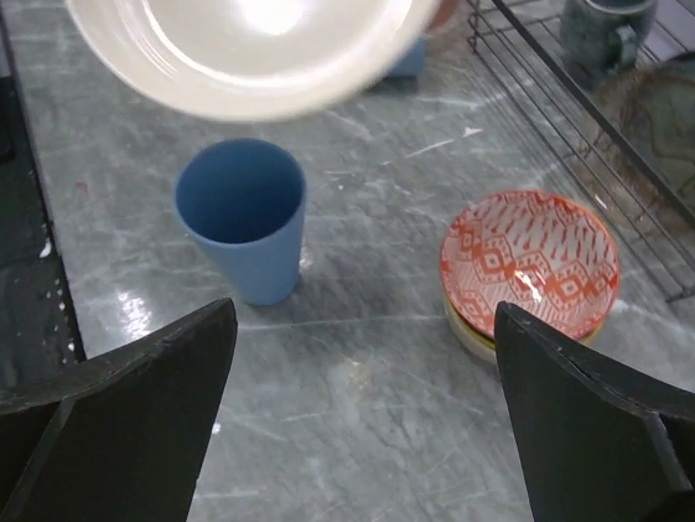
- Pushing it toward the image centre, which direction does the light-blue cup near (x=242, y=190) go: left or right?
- Right.
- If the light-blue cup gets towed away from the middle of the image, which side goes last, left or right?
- Right.
